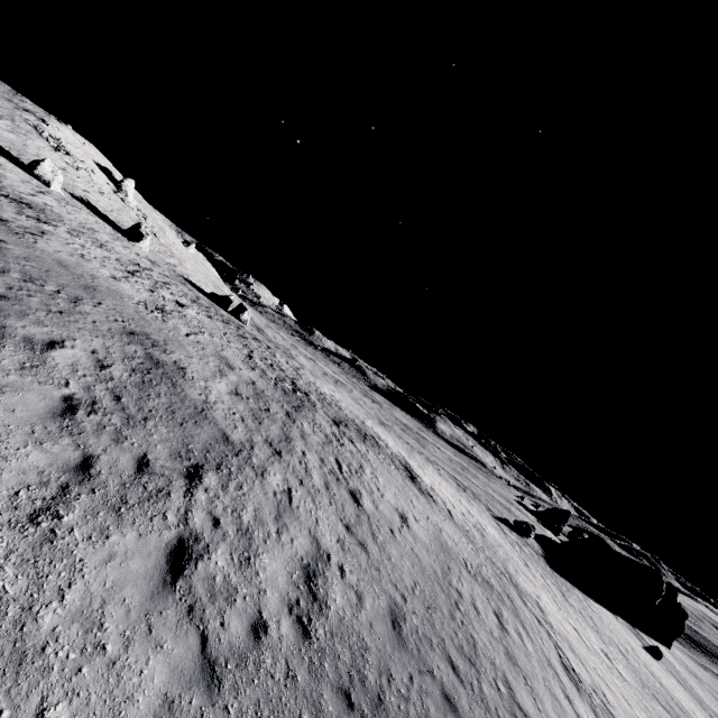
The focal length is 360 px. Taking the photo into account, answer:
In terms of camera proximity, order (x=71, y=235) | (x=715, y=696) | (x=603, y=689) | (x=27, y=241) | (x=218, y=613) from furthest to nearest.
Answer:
1. (x=715, y=696)
2. (x=71, y=235)
3. (x=603, y=689)
4. (x=27, y=241)
5. (x=218, y=613)

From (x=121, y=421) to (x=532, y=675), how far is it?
14.7 m

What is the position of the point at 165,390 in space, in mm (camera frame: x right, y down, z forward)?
(-5867, 969, 10883)

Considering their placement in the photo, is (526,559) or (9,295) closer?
(9,295)

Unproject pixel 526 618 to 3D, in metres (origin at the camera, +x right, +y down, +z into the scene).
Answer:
(7.42, 11.49, 15.88)

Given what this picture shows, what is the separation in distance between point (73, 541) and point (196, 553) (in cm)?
207

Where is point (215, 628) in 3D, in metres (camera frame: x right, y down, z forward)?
(-2.39, 4.51, 6.00)

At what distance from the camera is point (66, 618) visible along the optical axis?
4758 mm

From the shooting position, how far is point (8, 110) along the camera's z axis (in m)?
40.0

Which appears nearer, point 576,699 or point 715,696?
point 576,699

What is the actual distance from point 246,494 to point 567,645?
18.4 metres

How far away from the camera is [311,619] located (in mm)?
7453

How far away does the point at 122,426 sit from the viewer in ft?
27.5

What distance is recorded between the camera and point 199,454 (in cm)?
931

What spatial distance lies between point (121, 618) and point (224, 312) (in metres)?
40.0

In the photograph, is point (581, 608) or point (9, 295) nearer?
point (9, 295)

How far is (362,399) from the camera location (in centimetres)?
7000

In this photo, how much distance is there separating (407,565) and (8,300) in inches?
547

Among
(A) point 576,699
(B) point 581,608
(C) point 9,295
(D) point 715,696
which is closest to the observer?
(C) point 9,295

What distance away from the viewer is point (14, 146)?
112ft

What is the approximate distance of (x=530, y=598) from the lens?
19344mm

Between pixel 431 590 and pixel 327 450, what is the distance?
682cm

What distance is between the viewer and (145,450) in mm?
8203
